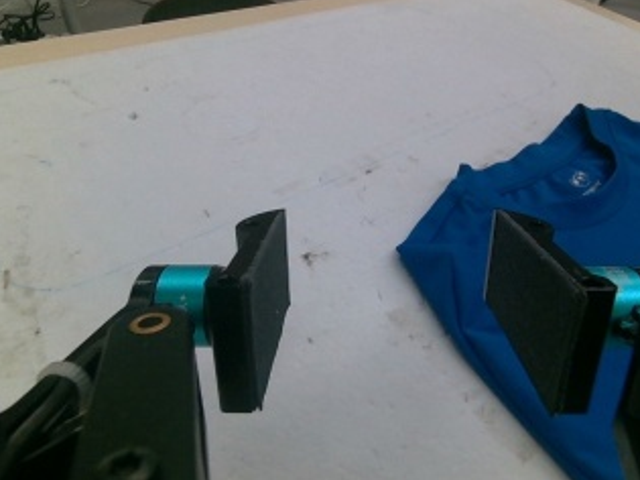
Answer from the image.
Judging from the image, how far is the point at [9, 338] from the point at [293, 19] (m)? Answer in a sentence. From the point at [9, 338] to the point at [293, 19] it is 0.34 metres.
I'd like the distance from the camera to the point at [137, 253]. [m] Answer in a sentence. The camera's distance to the point at [137, 253] comes out to 0.21 metres.
What is the direct line distance between the point at [137, 253] and the point at [374, 125] (m)? Answer in a sentence. Going straight from the point at [137, 253] to the point at [374, 125] covers 0.17 metres.
